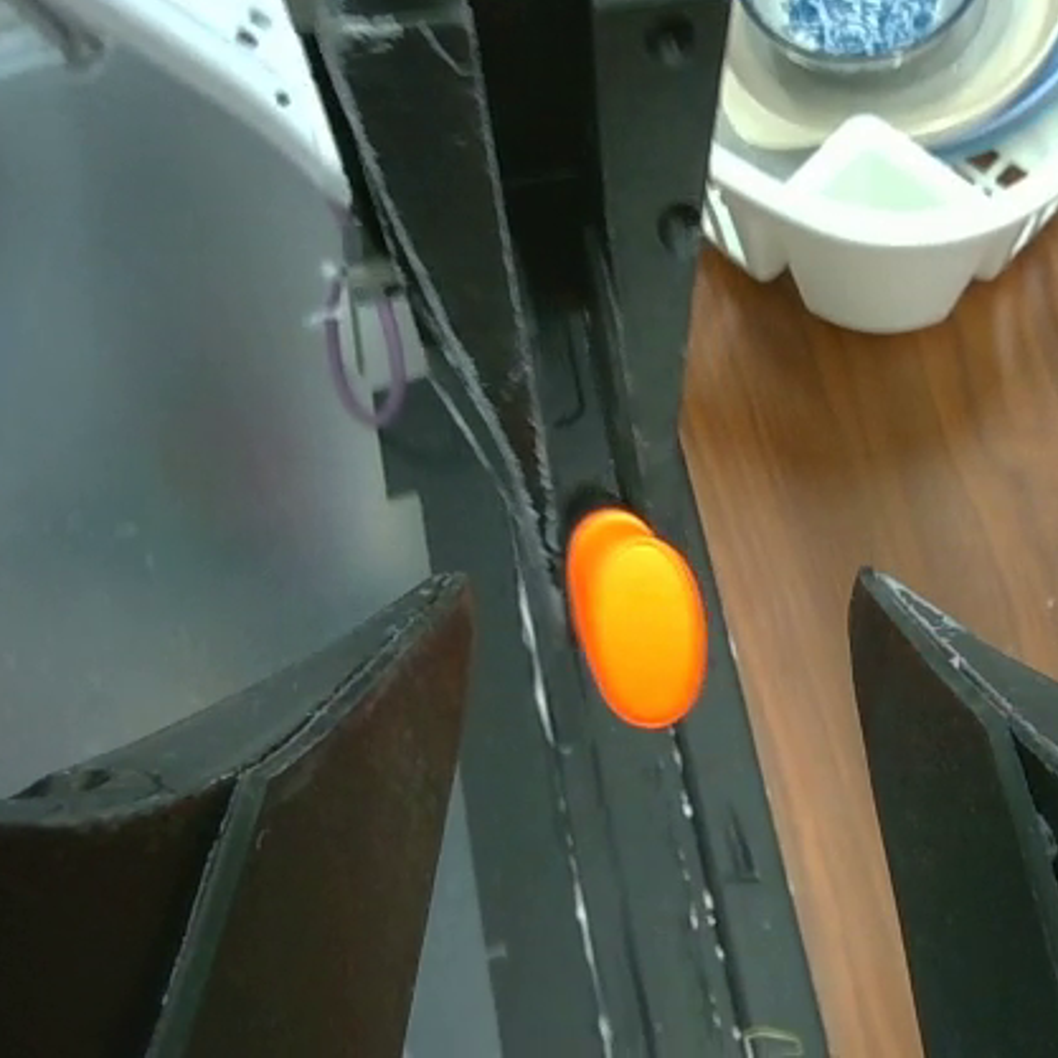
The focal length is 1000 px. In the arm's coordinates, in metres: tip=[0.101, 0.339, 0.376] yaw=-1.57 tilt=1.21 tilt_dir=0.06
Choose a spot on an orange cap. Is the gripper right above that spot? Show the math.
Orange cap: pixel (633, 587)
Spot straight below the gripper: (657, 584)
Gap right in the image ≈ -0.001 m
Gap up in the image ≈ -0.003 m
Image right, in the arm's axes = (cos(yaw), sin(yaw)) = (cos(-1.57), sin(-1.57)) = (0.001, -1.000)
Image up, in the arm's axes = (-sin(yaw), cos(yaw)) = (1.000, 0.001)
Move = gap right × image right + gap up × image up = -0.001 × (0.001, -1.000) + (-0.003) × (1.000, 0.001) = (-0.003, 0.001) m
New position = tip + move = (0.101, 0.339) + (-0.003, 0.001) = (0.098, 0.340) m
Length of the move = √((-0.003)² + 0.001²) = 0.003 m
Lined up (within 0.02 m)? 0.003 < 0.02, so yes
